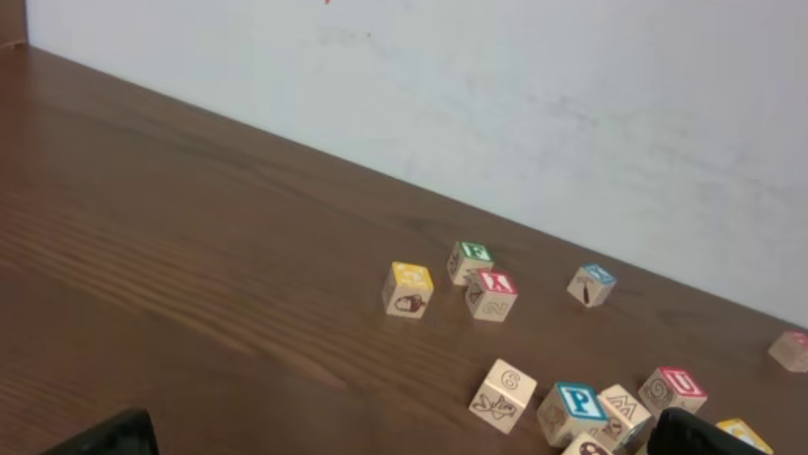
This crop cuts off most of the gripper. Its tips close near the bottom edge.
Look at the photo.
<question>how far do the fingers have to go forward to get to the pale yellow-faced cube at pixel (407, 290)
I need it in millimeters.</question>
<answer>266 mm.</answer>
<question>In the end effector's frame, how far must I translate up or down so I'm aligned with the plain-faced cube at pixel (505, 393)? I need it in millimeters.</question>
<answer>141 mm down.</answer>
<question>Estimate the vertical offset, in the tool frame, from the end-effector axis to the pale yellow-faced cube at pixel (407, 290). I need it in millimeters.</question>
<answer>118 mm down.</answer>
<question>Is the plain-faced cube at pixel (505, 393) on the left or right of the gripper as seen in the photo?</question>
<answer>Right.</answer>
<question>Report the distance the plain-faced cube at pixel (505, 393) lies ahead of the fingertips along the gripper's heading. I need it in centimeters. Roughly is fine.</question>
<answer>18 cm.</answer>
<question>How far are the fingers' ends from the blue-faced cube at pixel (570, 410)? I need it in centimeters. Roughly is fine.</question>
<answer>26 cm.</answer>
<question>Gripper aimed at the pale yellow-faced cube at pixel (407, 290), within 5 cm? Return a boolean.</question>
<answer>False</answer>
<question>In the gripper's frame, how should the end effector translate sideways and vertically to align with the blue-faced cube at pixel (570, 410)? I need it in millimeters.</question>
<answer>110 mm right, then 155 mm down.</answer>
